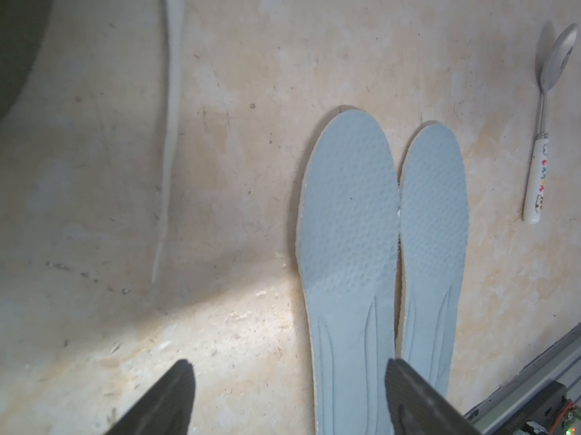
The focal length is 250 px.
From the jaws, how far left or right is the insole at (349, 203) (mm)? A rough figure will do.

45 millimetres right

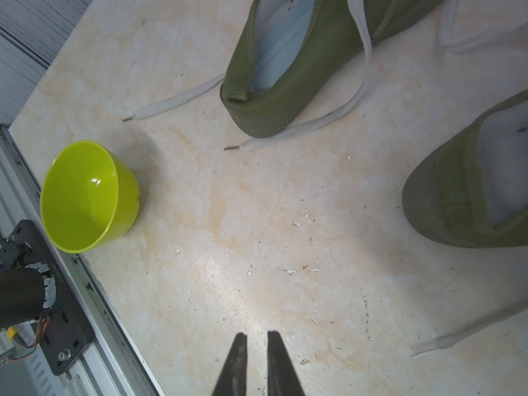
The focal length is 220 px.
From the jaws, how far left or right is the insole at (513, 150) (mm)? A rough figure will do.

186 millimetres right

